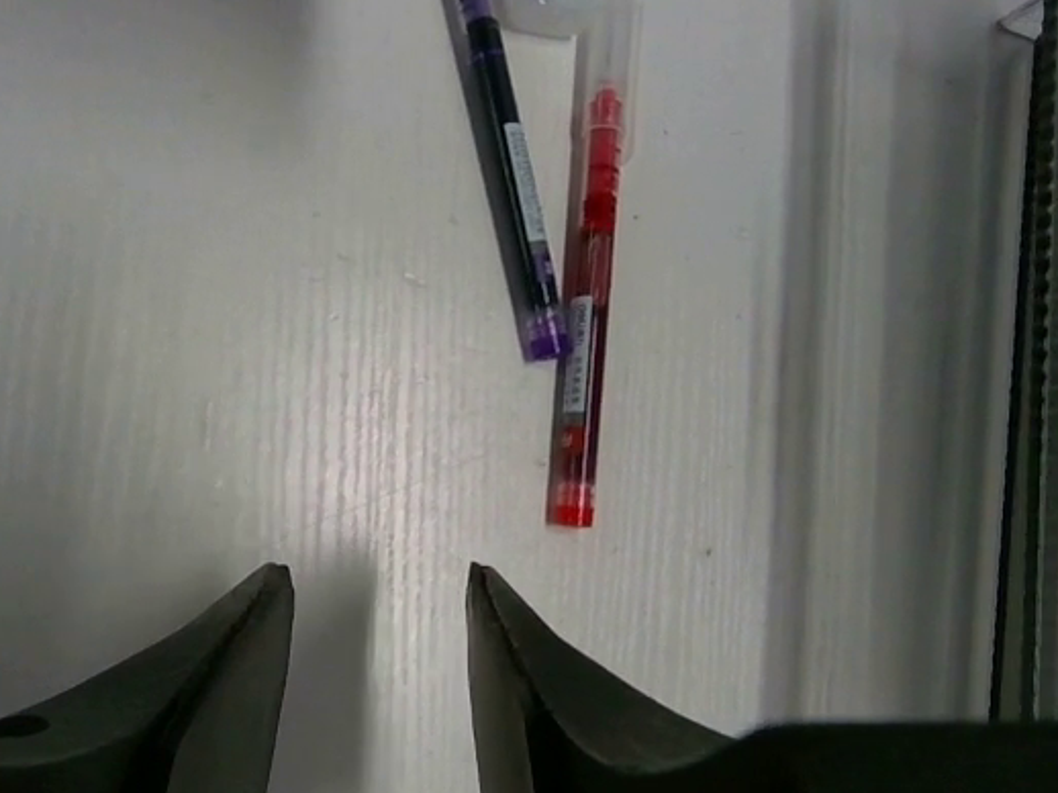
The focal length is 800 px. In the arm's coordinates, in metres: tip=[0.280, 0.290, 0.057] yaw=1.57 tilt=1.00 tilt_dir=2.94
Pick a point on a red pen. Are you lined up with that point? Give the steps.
Red pen: pixel (611, 39)
Going straight down, the gripper lands at: (335, 580)
Offset right in the picture ≈ 0.072 m
Offset up in the picture ≈ 0.144 m
Picture right, in the arm's axes = (cos(yaw), sin(yaw)) = (cos(1.57), sin(1.57)) = (0.001, 1.000)
Picture up, in the arm's axes = (-sin(yaw), cos(yaw)) = (-1.000, 0.001)
Move = offset right × picture right + offset up × picture up = 0.072 × (0.001, 1.000) + 0.144 × (-1.000, 0.001) = (-0.144, 0.072) m
New position = tip + move = (0.280, 0.290) + (-0.144, 0.072) = (0.136, 0.362) m
Length of the move = √((-0.144)² + 0.072²) = 0.161 m
Lined up (within 0.02 m)? 0.161 ≥ 0.02, so no
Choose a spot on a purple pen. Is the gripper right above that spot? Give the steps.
Purple pen: pixel (544, 336)
Going straight down, the gripper lands at: (335, 580)
Offset right in the picture ≈ 0.049 m
Offset up in the picture ≈ 0.060 m
Picture right, in the arm's axes = (cos(yaw), sin(yaw)) = (cos(1.57), sin(1.57)) = (0.001, 1.000)
Picture up, in the arm's axes = (-sin(yaw), cos(yaw)) = (-1.000, 0.001)
Move = offset right × picture right + offset up × picture up = 0.049 × (0.001, 1.000) + 0.060 × (-1.000, 0.001) = (-0.060, 0.049) m
New position = tip + move = (0.280, 0.290) + (-0.060, 0.049) = (0.220, 0.339) m
Length of the move = √((-0.060)² + 0.049²) = 0.077 m
Lined up (within 0.02 m)? 0.077 ≥ 0.02, so no
